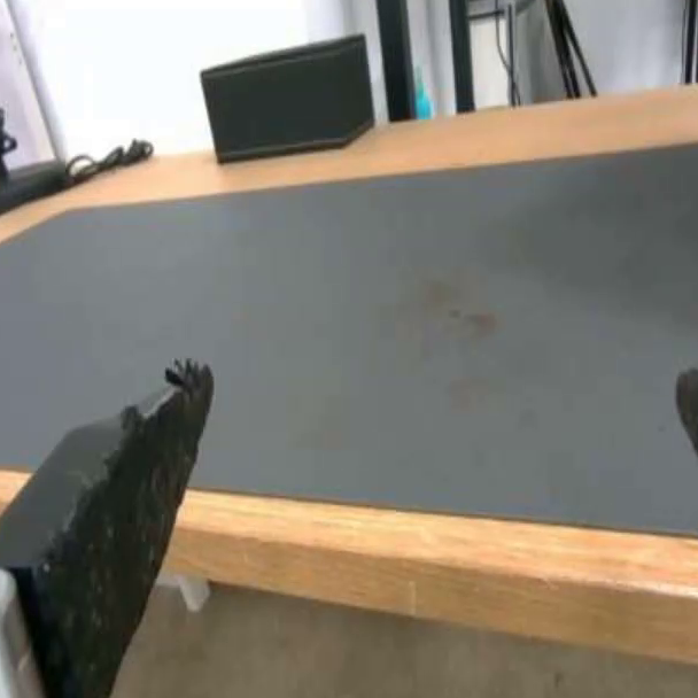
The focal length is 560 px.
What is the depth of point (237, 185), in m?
0.691
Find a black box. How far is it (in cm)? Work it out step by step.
Pixel: (294, 100)
Edge pixels: (209, 119), (369, 86)
Apparent span = √((369 − 209)² + (119 − 86)²) = 163 px
True span ≈ 22.6 cm
Depth = focal length × true span / apparent span = 560 × 22.6 / 163 = 77.6 cm
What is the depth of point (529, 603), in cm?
19.5
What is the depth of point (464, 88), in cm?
145.4
